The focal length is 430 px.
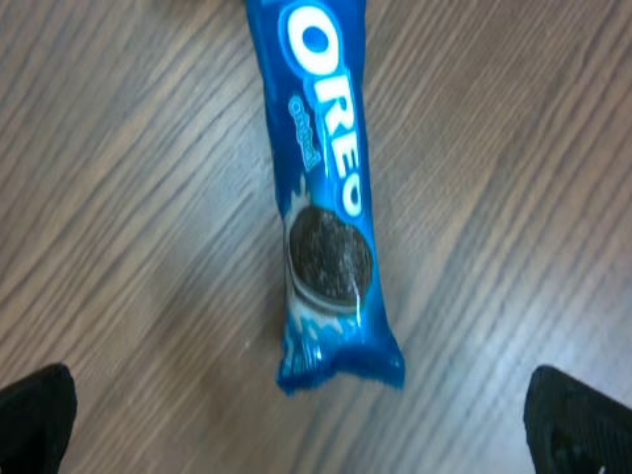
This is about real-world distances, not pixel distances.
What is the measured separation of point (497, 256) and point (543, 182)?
43 mm

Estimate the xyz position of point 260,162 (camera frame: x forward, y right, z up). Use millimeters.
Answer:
(212, -28, 37)

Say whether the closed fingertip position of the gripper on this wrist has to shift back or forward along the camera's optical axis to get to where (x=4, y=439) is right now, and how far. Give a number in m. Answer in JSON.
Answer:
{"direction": "back", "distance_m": 0.025}

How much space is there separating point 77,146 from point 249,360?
0.14 metres

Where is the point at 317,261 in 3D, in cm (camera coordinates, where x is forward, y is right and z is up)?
(17.5, 0.1, -1.0)

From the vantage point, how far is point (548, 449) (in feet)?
0.29

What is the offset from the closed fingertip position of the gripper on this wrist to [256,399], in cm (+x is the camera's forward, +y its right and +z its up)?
(11.8, -2.4, -4.8)

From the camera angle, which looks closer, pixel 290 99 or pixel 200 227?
pixel 290 99

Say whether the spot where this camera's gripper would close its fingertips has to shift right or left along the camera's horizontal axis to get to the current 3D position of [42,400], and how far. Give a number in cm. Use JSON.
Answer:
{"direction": "left", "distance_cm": 4.8}

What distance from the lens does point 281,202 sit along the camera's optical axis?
198mm

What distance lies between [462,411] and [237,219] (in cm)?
14.8

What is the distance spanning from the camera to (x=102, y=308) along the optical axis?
0.21 m

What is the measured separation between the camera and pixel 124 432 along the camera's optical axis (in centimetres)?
21.0

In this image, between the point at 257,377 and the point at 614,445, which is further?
the point at 257,377

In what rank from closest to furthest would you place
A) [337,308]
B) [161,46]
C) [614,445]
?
[614,445], [337,308], [161,46]

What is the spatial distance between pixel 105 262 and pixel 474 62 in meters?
0.21

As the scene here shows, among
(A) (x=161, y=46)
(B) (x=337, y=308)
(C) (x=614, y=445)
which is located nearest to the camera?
(C) (x=614, y=445)

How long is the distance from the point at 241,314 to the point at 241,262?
26 mm

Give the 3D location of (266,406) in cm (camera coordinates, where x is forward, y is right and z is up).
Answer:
(21.3, -2.5, -8.5)

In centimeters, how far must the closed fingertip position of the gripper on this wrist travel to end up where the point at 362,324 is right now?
8.7

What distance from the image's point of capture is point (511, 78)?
216mm

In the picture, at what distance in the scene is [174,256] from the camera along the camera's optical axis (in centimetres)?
21.0

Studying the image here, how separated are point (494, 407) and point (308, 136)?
0.534ft

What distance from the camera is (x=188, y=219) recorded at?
0.21m

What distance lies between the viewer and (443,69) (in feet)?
0.70

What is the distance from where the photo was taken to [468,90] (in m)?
0.21
